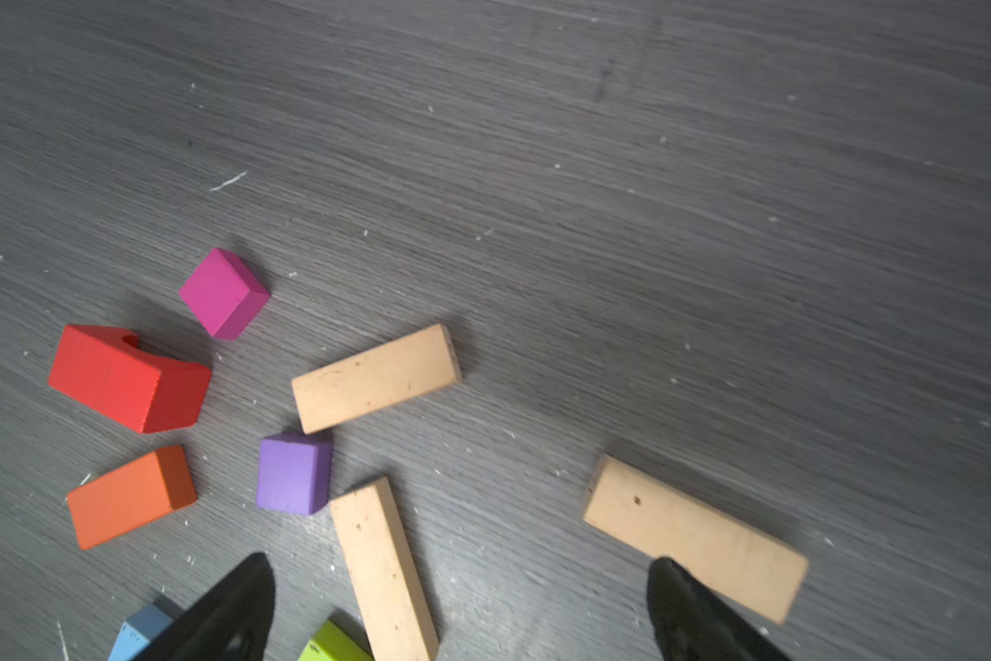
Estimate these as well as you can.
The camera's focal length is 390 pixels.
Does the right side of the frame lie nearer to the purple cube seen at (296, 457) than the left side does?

no

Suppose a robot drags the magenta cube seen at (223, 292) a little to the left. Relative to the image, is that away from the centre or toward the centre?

away from the centre

